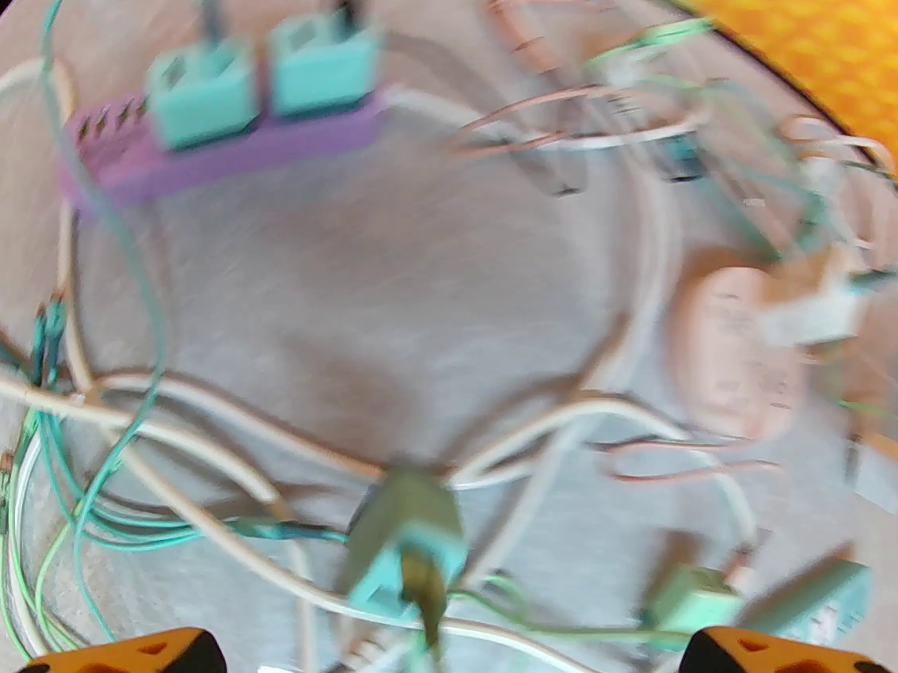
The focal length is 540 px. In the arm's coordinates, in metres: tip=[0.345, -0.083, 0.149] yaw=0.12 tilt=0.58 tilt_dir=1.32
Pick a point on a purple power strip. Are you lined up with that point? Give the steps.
Purple power strip: pixel (112, 136)
Where the gripper would land: (337, 517)
Offset right in the image ≈ -0.114 m
Offset up in the image ≈ 0.168 m
Image right, in the arm's axes = (cos(yaw), sin(yaw)) = (cos(0.12), sin(0.12)) = (0.993, 0.120)
Image up, in the arm's axes = (-sin(yaw), cos(yaw)) = (-0.120, 0.993)
Move = offset right × image right + offset up × image up = -0.114 × (0.993, 0.120) + 0.168 × (-0.120, 0.993) = (-0.133, 0.153) m
Goal = tip + move = (0.345, -0.083) + (-0.133, 0.153) = (0.212, 0.070) m
Length of the move = √((-0.133)² + 0.153²) = 0.203 m
Lined up (within 0.02 m)? 0.203 ≥ 0.02, so no
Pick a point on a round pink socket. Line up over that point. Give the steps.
Round pink socket: pixel (740, 386)
Where the gripper would land: (337, 517)
Offset right in the image ≈ 0.207 m
Offset up in the image ≈ 0.060 m
Image right, in the arm's axes = (cos(yaw), sin(yaw)) = (cos(0.12), sin(0.12)) = (0.993, 0.120)
Image up, in the arm's axes = (-sin(yaw), cos(yaw)) = (-0.120, 0.993)
Move = offset right × image right + offset up × image up = 0.207 × (0.993, 0.120) + 0.060 × (-0.120, 0.993) = (0.198, 0.084) m
Goal = tip + move = (0.345, -0.083) + (0.198, 0.084) = (0.543, 0.001) m
Length of the move = √(0.198² + 0.084²) = 0.215 m
Lined up before moving (within 0.02 m)? 0.215 ≥ 0.02, so no
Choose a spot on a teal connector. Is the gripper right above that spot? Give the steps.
Teal connector: pixel (201, 88)
Where the gripper would land: (337, 517)
Offset right in the image ≈ -0.063 m
Offset up in the image ≈ 0.160 m
Image right, in the arm's axes = (cos(yaw), sin(yaw)) = (cos(0.12), sin(0.12)) = (0.993, 0.120)
Image up, in the arm's axes = (-sin(yaw), cos(yaw)) = (-0.120, 0.993)
Move = offset right × image right + offset up × image up = -0.063 × (0.993, 0.120) + 0.160 × (-0.120, 0.993) = (-0.082, 0.151) m
Goal = tip + move = (0.345, -0.083) + (-0.082, 0.151) = (0.263, 0.068) m
Length of the move = √((-0.082)² + 0.151²) = 0.172 m
Lined up (within 0.02 m)? 0.172 ≥ 0.02, so no
